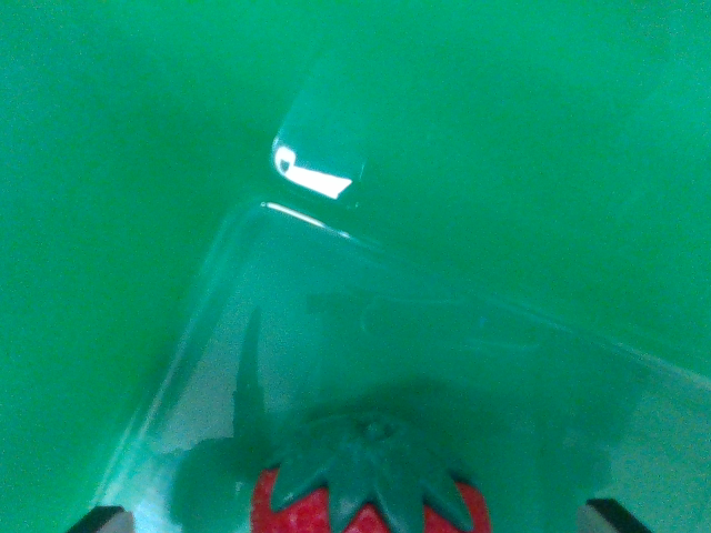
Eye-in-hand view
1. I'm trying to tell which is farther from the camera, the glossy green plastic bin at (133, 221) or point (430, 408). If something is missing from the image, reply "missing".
point (430, 408)
